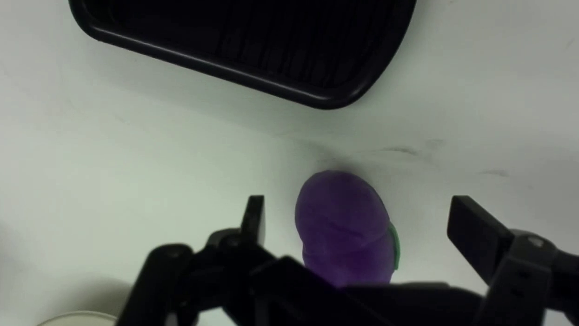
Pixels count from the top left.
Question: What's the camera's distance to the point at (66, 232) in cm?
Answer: about 30.1 cm

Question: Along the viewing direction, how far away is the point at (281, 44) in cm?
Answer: about 26.8 cm

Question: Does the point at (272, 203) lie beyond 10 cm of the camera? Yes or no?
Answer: yes

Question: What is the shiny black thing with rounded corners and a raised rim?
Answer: It looks like a black plastic tray or shallow container.

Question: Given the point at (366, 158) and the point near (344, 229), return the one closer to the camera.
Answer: the point near (344, 229)

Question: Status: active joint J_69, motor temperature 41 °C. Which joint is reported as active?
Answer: J_69

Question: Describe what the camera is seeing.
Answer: The camera looks down at a pale, slightly scuffed surface with a black gripper reaching in from the bottom. A purple rounded object with a bit of green at its side sits between the gripper's fingers. A black tray-like item is at the top, and part of a pale round edge shows in the bottom left corner.

